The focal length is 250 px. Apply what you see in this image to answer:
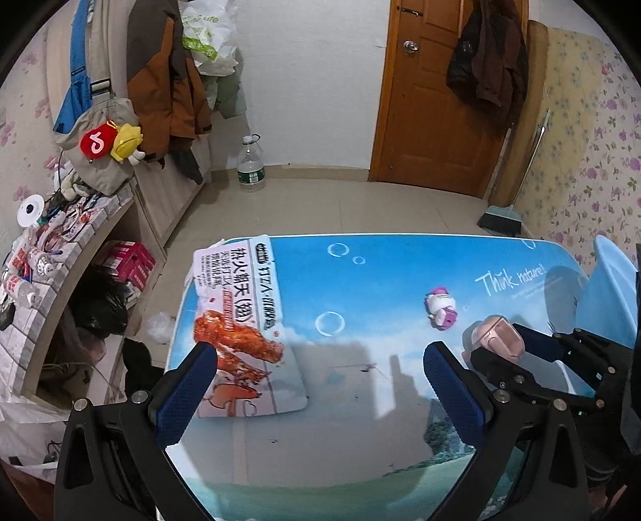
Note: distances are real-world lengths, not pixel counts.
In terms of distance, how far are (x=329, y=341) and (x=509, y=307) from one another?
185 millimetres

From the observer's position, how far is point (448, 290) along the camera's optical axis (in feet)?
0.668

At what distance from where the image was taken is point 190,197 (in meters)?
1.126

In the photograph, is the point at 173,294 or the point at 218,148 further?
the point at 218,148

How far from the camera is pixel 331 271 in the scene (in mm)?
214

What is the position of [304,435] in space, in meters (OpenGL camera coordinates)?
(-0.009, -0.097, -0.123)

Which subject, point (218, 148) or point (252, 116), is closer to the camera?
point (252, 116)

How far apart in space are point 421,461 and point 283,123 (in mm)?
1455

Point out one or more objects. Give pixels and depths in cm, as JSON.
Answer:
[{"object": "flat snack packet", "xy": [240, 325], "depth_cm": 16.5}]

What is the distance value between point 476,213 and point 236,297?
1.644 metres

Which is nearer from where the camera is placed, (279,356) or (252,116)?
(279,356)

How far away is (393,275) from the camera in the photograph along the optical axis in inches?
8.41

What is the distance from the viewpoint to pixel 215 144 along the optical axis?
4.073 feet

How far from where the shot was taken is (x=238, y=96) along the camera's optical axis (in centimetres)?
87.7

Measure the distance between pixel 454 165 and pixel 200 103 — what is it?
147.5 cm

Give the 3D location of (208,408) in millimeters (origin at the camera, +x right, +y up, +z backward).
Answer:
(-69, -86, -125)

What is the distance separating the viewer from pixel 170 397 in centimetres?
6.3

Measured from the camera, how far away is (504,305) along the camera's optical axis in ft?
0.630
